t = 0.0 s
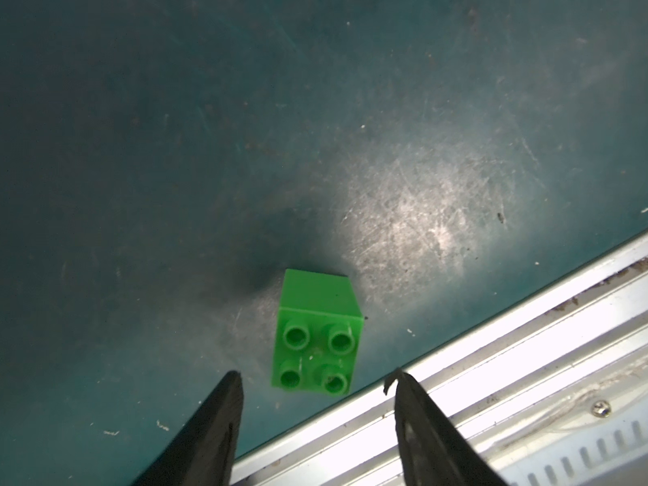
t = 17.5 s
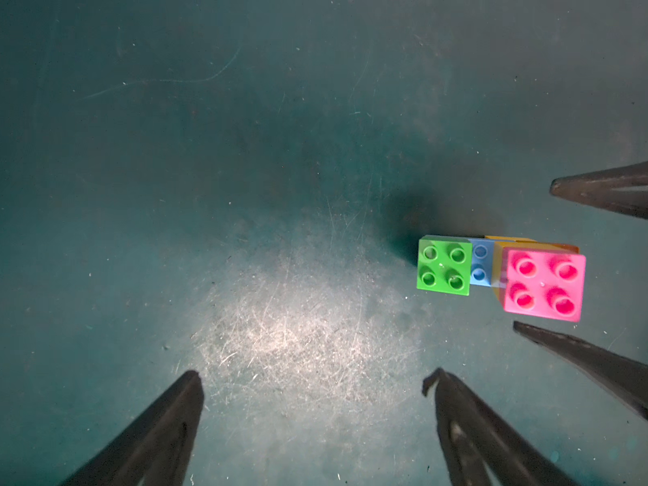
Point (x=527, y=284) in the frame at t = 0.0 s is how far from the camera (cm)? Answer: roughly 14.0cm
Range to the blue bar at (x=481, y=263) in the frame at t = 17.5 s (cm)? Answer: roughly 18.5cm
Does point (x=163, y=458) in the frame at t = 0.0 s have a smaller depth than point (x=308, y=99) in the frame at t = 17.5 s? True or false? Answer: true
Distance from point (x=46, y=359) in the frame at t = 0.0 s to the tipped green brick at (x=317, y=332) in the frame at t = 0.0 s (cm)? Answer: roughly 14.5cm
